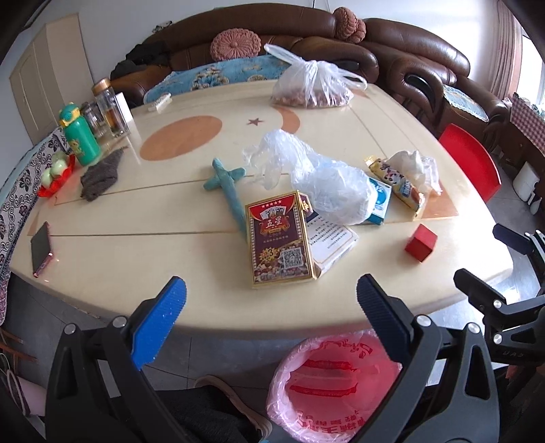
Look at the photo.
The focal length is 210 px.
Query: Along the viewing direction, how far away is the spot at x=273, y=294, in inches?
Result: roughly 8.1 inches
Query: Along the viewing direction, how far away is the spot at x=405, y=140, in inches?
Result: roughly 14.8 inches
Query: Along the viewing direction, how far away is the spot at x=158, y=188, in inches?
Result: roughly 12.5 inches
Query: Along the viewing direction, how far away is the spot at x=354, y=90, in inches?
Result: roughly 22.6 inches
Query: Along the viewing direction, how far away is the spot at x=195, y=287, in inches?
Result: roughly 8.4 inches
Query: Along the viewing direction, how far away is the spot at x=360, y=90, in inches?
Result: roughly 22.8 inches
